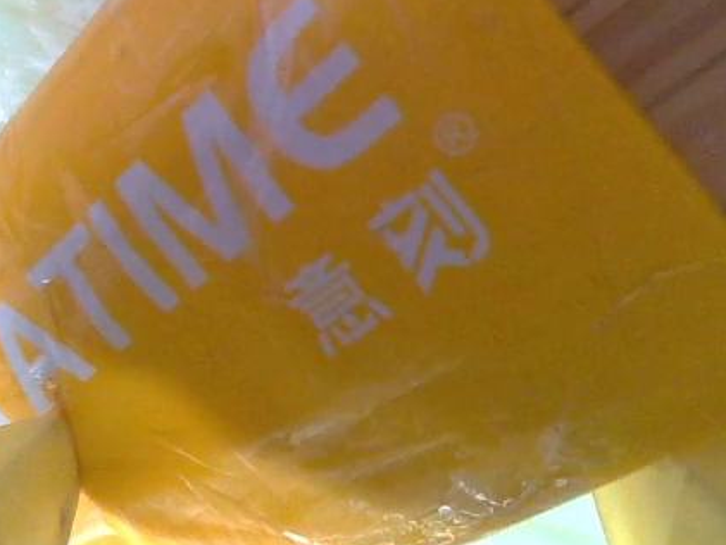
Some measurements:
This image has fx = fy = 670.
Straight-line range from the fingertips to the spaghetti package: 35 millimetres.
